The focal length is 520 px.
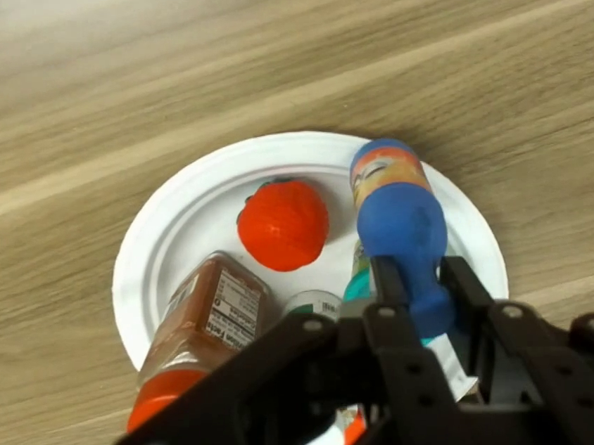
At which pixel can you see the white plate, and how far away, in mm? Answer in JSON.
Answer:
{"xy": [138, 273], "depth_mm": 290}

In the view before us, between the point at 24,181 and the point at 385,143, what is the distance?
192 mm

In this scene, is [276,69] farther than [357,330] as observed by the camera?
Yes

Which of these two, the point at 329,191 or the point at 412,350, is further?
the point at 329,191

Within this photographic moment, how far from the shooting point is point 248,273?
0.978 ft

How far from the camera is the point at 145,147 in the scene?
0.271 m

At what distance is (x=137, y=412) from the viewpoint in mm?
207

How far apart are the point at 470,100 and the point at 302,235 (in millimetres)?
107

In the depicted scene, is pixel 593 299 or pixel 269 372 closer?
pixel 269 372

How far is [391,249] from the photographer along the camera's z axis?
17.5cm

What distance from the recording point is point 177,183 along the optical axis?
0.260m

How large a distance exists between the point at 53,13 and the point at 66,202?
0.318 ft

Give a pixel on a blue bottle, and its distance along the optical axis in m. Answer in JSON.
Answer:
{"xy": [402, 217], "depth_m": 0.178}

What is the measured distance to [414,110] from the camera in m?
0.256

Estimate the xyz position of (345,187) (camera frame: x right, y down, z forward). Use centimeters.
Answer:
(2.6, -1.9, 27.3)

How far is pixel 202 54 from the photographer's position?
24.9cm

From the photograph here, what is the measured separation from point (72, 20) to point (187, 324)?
0.493 ft

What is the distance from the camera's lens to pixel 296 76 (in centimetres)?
25.1

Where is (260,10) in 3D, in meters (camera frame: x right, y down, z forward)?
(-0.017, -0.098, 0.239)
